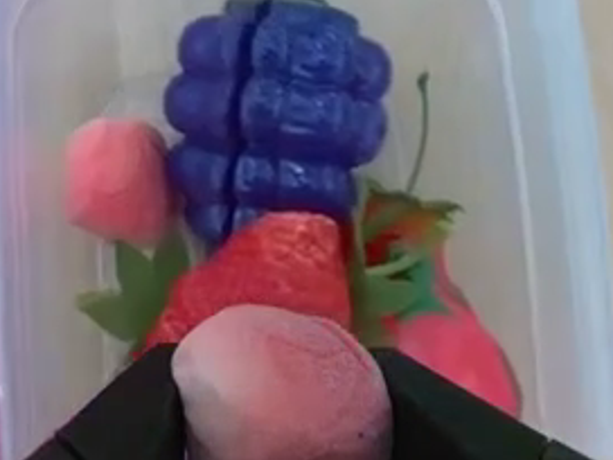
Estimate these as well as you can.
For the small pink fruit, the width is 2.3 cm.
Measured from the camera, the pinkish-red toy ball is 8.5 cm away.
